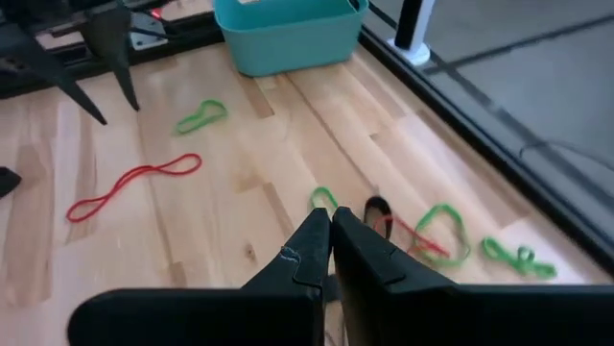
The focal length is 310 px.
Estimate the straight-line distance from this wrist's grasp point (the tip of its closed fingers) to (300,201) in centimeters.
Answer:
21.3

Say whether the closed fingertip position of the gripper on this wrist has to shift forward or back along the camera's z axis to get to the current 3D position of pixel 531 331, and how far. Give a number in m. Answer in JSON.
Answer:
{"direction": "back", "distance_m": 0.073}

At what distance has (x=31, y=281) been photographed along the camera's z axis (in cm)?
27.6

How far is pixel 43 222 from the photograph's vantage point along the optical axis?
1.023ft

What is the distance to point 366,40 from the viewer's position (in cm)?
47.6

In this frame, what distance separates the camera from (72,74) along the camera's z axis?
1.467 ft

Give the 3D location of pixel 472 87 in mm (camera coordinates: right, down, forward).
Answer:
(903, -450, 1668)

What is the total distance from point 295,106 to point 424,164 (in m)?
0.177

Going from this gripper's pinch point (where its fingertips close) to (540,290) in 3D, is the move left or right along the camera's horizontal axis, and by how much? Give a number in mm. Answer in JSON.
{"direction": "right", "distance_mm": 17}

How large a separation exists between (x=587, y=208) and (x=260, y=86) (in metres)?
1.431

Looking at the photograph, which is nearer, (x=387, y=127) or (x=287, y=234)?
(x=287, y=234)

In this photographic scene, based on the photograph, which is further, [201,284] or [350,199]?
[350,199]

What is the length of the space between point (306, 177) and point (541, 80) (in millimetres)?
1949

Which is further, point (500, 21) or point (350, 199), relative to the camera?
point (500, 21)

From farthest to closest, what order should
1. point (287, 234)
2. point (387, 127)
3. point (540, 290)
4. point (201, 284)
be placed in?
1. point (387, 127)
2. point (287, 234)
3. point (201, 284)
4. point (540, 290)

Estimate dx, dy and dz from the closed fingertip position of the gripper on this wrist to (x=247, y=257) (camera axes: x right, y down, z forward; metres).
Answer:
(-0.064, 0.060, 0.177)

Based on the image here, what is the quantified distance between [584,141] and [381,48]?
152.7cm

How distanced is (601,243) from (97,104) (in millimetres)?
583

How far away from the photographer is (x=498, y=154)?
0.330 metres

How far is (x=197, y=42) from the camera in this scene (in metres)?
0.493

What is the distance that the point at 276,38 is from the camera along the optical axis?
398 mm

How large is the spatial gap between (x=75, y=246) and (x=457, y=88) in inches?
70.66

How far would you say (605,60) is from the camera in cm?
178.8

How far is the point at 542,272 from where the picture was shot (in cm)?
26.9

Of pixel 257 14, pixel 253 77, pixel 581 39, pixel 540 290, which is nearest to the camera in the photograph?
pixel 540 290

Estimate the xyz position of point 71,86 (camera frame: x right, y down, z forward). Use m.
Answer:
(-0.185, -0.067, 0.244)

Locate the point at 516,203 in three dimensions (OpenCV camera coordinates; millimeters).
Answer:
(214, 32, 313)
